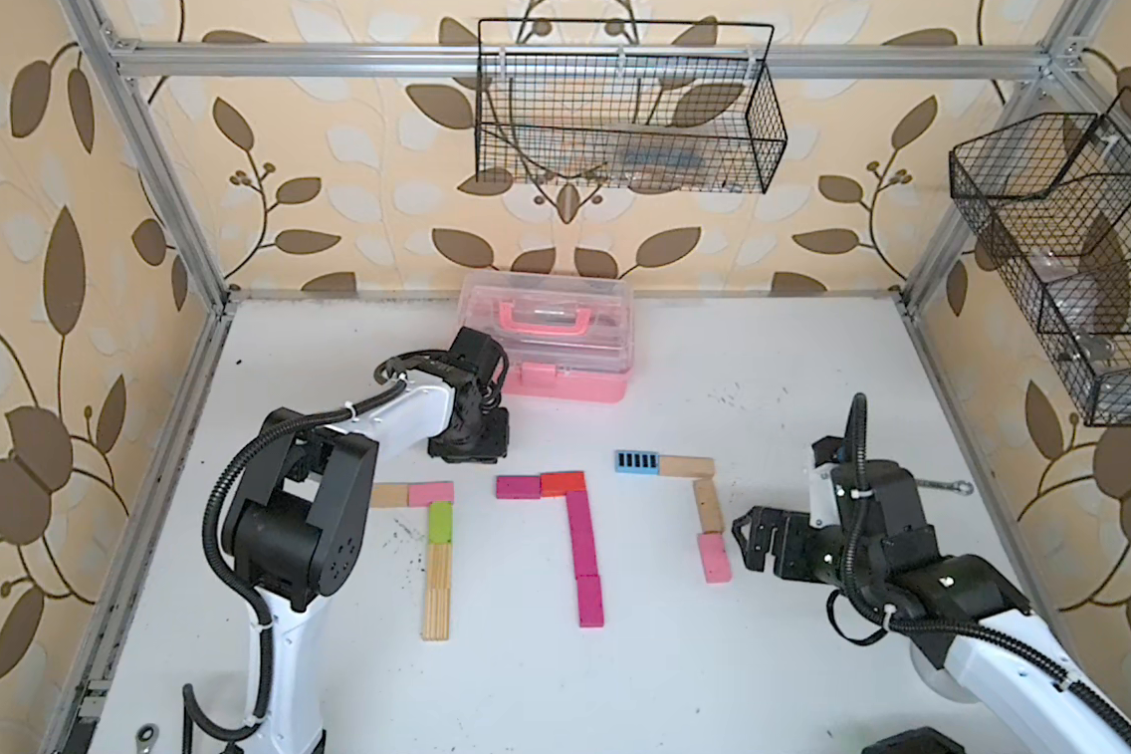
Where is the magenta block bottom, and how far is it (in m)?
(591, 607), 0.890 m
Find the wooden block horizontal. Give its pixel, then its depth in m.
(700, 466), 1.015 m
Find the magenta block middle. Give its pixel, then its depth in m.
(580, 519), 0.971 m
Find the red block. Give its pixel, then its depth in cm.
(552, 483), 99.1 cm
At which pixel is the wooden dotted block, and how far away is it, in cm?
(711, 504), 98.1 cm
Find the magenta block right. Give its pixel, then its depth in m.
(583, 555), 0.929 m
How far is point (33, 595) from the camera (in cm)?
82.9
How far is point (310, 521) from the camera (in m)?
0.55
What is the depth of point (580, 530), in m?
0.95
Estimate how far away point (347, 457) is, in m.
0.56
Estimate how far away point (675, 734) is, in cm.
81.3
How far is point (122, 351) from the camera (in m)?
1.01
